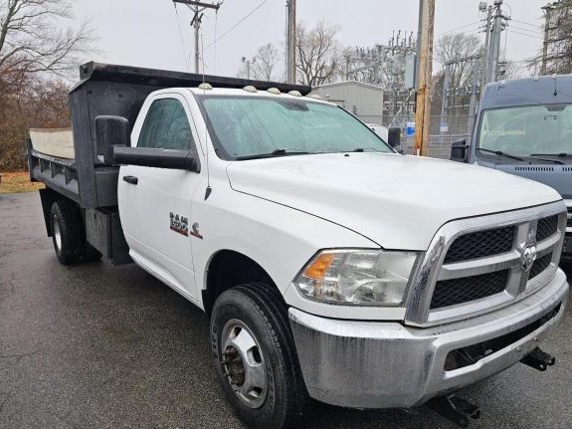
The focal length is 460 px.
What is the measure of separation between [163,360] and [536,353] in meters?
2.47

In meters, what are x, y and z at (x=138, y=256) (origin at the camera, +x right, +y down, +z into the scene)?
(-1.26, 0.36, 3.98)

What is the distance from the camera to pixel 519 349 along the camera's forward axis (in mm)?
2188

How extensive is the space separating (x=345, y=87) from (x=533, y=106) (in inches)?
990

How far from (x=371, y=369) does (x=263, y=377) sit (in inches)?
27.4

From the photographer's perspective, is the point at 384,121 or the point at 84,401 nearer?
the point at 84,401

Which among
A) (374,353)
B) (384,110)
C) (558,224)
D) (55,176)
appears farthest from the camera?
(384,110)

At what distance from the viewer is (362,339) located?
6.09ft

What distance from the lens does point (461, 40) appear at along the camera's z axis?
5374cm

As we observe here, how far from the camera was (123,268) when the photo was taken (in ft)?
19.3

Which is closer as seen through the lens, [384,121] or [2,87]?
[2,87]

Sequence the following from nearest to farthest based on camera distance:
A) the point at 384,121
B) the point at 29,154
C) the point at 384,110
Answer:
the point at 29,154 < the point at 384,121 < the point at 384,110

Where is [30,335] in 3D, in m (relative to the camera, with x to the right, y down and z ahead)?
(-2.11, 1.00, 3.85)

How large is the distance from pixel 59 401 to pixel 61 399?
0.02 m

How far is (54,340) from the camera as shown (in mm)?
3738

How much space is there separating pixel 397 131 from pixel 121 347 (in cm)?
318

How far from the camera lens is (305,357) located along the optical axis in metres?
2.01

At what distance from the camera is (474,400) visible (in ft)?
9.38

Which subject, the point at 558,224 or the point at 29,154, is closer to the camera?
the point at 558,224

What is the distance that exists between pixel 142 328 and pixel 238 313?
1.91m

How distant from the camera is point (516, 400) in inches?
112

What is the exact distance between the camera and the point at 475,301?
2062 mm

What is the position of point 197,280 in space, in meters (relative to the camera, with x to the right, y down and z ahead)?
(-0.56, 0.42, 2.96)
